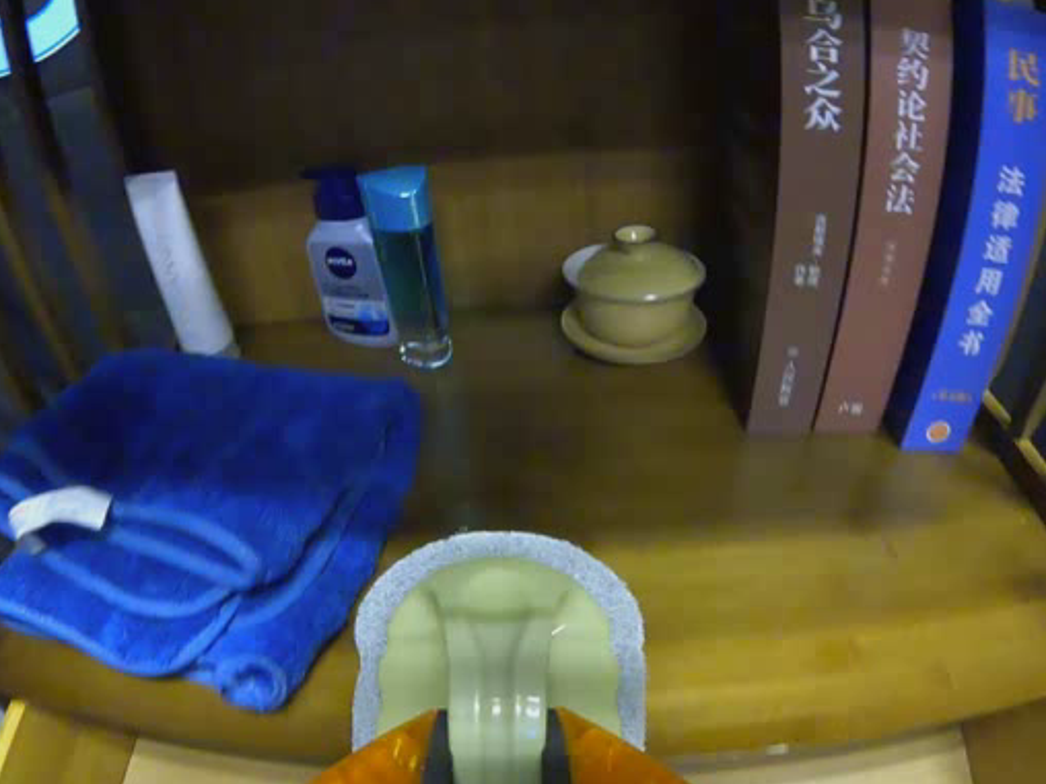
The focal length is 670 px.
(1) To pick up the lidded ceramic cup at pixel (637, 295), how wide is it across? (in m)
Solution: approximately 0.067 metres
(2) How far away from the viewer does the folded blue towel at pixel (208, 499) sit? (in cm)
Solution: approximately 24.2 centimetres
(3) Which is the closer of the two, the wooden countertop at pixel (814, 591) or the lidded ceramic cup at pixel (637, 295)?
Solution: the wooden countertop
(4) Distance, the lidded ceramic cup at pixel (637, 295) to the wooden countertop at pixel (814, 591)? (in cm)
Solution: approximately 19.9 centimetres
